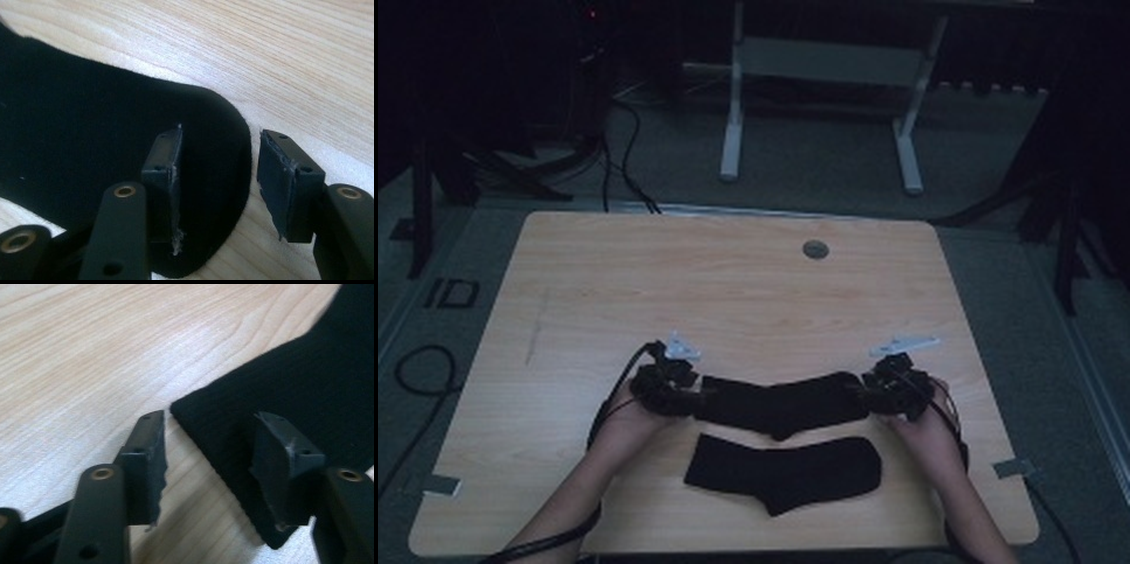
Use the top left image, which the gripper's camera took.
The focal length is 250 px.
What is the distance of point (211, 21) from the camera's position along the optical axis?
0.141m

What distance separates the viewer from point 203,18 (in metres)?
0.142

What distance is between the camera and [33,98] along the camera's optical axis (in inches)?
5.29

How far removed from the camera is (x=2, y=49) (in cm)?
14.8

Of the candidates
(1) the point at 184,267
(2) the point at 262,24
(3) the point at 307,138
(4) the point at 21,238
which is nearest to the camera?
(4) the point at 21,238

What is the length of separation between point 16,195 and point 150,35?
0.104m

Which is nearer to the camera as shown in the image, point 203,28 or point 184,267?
point 184,267

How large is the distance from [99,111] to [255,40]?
8.9cm

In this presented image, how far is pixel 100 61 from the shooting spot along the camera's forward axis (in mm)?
139

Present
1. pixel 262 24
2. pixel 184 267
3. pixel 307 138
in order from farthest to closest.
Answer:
pixel 262 24
pixel 307 138
pixel 184 267

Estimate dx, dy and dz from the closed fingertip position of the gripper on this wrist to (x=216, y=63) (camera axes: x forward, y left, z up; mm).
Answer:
(19, -3, 46)

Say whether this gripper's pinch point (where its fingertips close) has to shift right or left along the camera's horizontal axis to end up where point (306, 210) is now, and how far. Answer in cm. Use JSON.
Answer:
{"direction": "right", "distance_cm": 2.1}

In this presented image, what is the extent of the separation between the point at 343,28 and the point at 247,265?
0.128m

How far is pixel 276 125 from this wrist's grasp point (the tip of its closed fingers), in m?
0.032

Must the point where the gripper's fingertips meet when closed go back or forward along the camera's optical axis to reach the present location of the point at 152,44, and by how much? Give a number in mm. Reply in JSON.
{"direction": "forward", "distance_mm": 27}

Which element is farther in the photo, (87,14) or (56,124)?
(87,14)

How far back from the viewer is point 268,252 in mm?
100

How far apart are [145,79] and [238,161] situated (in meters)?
0.067

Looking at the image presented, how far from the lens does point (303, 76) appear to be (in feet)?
0.406

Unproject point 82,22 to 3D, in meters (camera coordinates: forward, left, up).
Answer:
(0.150, 0.061, 0.069)

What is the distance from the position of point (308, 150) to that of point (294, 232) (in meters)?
0.051

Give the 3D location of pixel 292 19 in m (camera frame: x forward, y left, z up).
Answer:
(0.136, -0.058, 0.066)

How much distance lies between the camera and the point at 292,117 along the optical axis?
0.385 ft

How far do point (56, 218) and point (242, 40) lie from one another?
122 millimetres

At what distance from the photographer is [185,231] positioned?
0.087 metres

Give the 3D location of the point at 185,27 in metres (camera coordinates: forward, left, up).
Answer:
(0.141, 0.001, 0.063)

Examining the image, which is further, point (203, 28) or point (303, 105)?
point (203, 28)
